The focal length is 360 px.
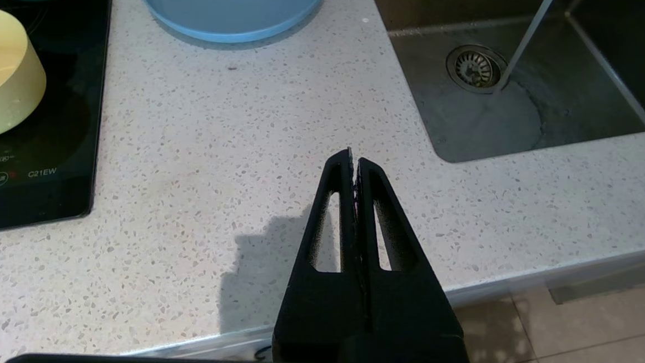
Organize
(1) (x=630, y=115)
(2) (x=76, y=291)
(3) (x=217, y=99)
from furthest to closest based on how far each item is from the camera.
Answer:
(1) (x=630, y=115), (3) (x=217, y=99), (2) (x=76, y=291)

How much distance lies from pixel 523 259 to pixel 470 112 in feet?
1.353

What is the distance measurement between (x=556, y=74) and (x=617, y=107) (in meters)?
0.112

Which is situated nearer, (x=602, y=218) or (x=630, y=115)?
(x=602, y=218)

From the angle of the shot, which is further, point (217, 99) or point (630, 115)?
point (630, 115)

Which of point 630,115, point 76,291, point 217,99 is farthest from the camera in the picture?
point 630,115

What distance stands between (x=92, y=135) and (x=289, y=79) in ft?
0.587

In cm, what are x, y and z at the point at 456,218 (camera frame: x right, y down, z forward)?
(10.7, 3.0, 29.2)

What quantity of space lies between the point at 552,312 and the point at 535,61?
724mm

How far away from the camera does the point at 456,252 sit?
28.0 centimetres

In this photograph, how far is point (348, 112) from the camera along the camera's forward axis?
1.093ft

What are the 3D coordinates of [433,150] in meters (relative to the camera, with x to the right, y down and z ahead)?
(0.097, -0.027, 0.320)

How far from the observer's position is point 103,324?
0.795 feet

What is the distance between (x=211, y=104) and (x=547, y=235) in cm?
30.3

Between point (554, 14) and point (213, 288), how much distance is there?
2.706 ft

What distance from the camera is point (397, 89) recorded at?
0.350 metres

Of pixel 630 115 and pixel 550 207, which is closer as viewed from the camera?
pixel 550 207

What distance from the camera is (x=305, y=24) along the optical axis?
381 millimetres

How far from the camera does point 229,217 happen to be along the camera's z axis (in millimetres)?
281

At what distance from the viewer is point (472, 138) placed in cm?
61.4

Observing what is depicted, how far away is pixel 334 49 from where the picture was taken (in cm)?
36.8

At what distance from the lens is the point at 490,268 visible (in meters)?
0.277

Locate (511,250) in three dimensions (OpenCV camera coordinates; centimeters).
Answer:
(14.6, 5.3, 28.4)
